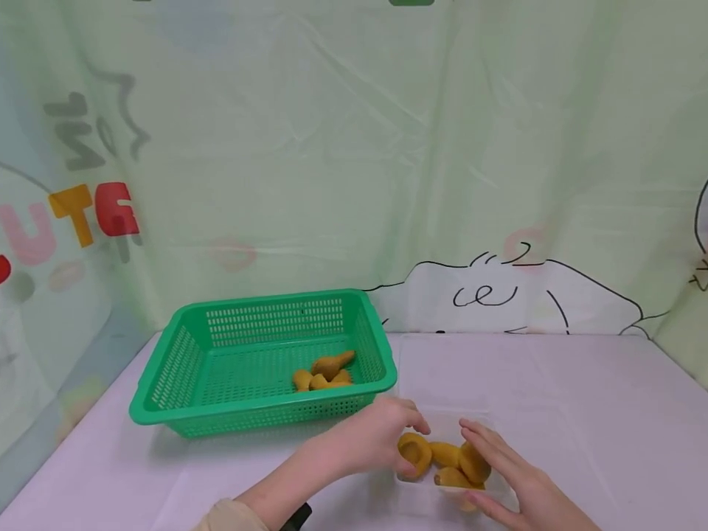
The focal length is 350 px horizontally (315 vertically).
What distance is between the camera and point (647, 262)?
0.602m

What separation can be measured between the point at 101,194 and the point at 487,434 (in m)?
0.666

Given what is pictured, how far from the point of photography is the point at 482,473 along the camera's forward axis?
421mm

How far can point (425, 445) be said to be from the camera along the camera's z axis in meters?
0.470

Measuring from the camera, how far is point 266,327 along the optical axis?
26.81 inches

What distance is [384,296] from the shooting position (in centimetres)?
66.7

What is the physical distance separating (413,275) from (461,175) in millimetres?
208

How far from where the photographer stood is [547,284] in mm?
655

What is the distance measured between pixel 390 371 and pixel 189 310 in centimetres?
37.7

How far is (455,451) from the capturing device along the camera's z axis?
43.9cm

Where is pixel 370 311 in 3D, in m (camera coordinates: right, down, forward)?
(0.029, 0.090, 0.619)

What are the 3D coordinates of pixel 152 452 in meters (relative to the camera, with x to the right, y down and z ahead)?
(-0.276, 0.282, 0.485)

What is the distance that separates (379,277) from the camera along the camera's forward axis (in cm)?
63.4

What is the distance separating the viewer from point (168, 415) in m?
0.443

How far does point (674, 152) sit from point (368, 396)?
0.592m

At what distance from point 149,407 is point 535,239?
0.621 metres

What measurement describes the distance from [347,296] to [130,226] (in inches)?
15.87

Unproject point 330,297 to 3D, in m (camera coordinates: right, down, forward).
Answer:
(-0.046, 0.067, 0.682)
